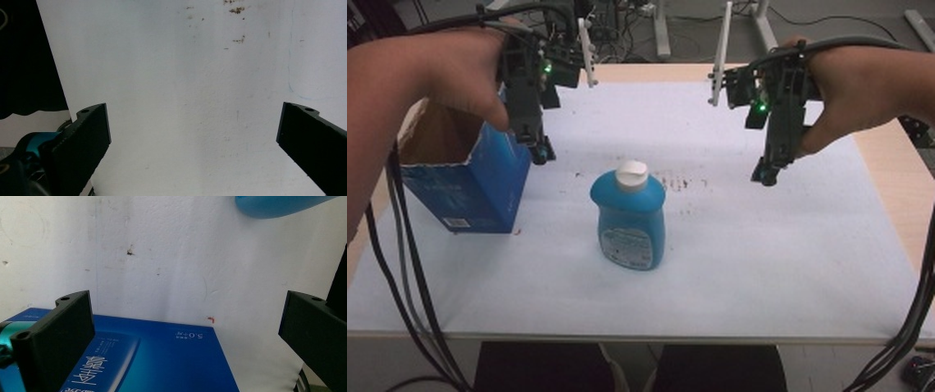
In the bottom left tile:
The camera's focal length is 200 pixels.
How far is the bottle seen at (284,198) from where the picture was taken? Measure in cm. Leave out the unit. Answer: 13.8
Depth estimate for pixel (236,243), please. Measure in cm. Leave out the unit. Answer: 23.5
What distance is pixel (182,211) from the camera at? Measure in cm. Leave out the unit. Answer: 22.2
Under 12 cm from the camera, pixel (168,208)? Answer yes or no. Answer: no
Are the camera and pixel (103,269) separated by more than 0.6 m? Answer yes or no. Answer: no
